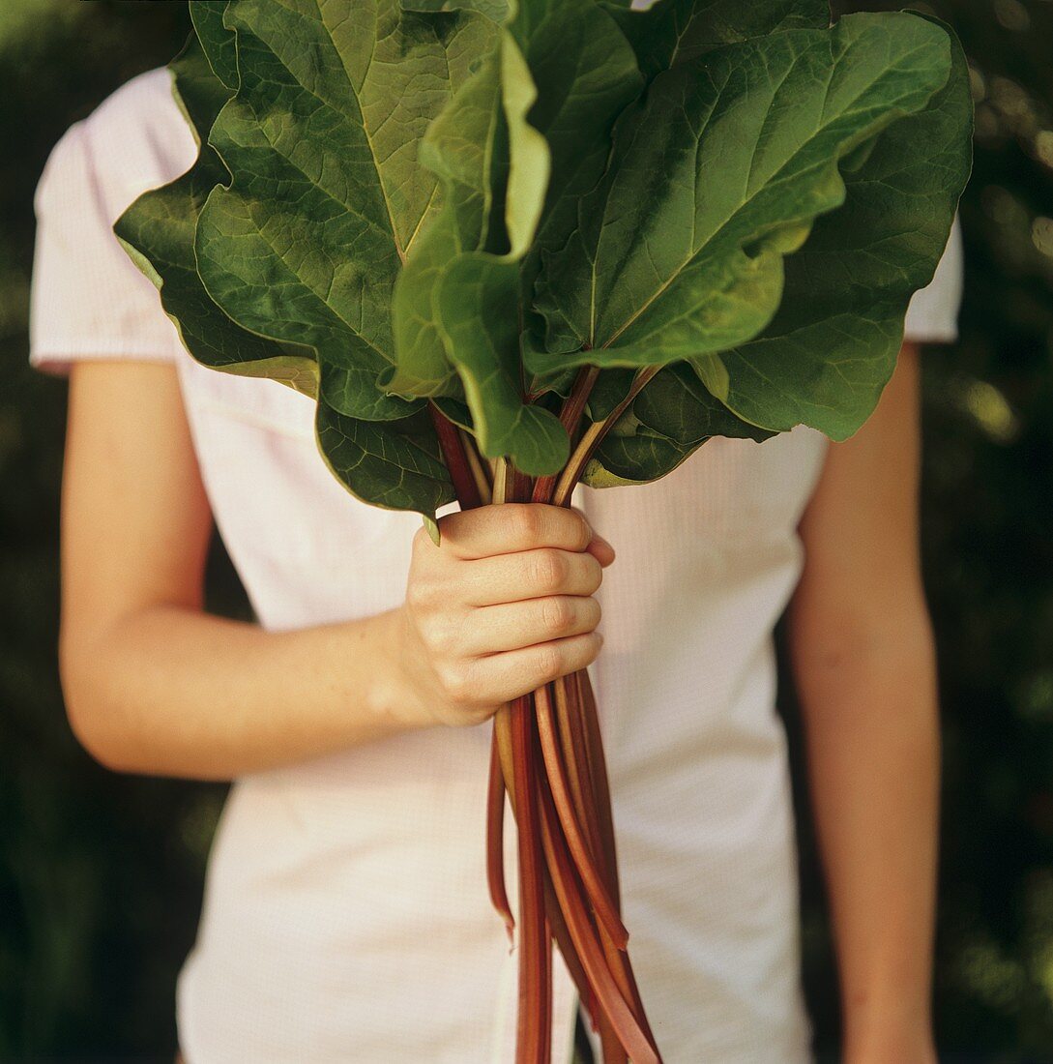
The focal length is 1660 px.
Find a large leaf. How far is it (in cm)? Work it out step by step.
Location: (480, 265)
Edge pixels: (480, 447), (502, 32)
Size in the image = sqrt((502 - 480)**2 + (447 - 32)**2) = 416 px
Actual size ~ 20.0 cm
Distance from the camera = focal length * actual size / size in the image = 1660 * 20.0 / 416 = 79.8 cm
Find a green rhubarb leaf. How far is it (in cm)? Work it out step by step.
Location: (238, 348)
Edge pixels: (174, 63), (383, 506)
Size in the image = sqrt((383 - 174)**2 + (506 - 63)**2) = 490 px
Actual size ~ 26.3 cm
Distance from the camera = focal length * actual size / size in the image = 1660 * 26.3 / 490 = 89.1 cm
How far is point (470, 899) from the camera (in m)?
1.187
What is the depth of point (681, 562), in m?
1.202
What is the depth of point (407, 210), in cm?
88.6
